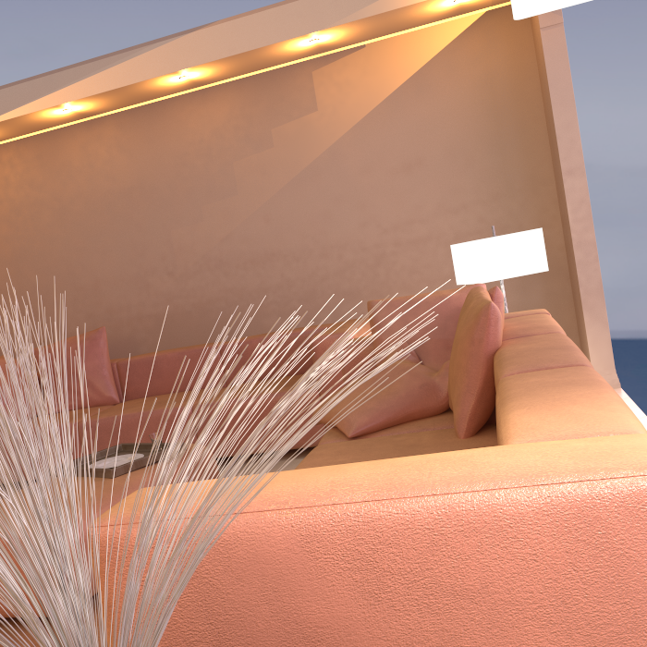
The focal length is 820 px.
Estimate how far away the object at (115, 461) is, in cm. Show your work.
Opposite edges: (94, 467), (143, 453)
Physical size ≈ 21.6 cm
Apparent size = √((143 - 94)² + (467 - 453)²) = 51 px
Depth = focal length · physical size / apparent size = 820 · 21.6 / 51 = 347.3 cm
